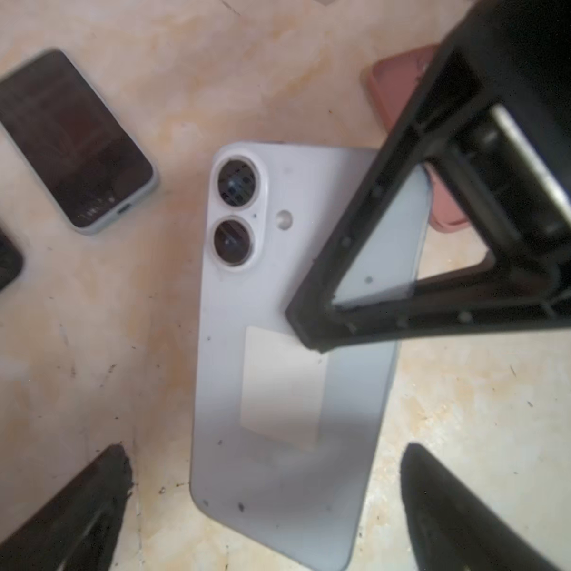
From the camera's view, which side of the gripper, right or left, is the same side the phone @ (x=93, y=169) is on?
left
Were the pink case @ (x=392, y=80) exchanged with an item placed at the very middle of the picture, in which direction, right or left, would the item be carried?
right
For a narrow frame that holds only half the photo, left or right, which half should go in so the phone is excluded?
right
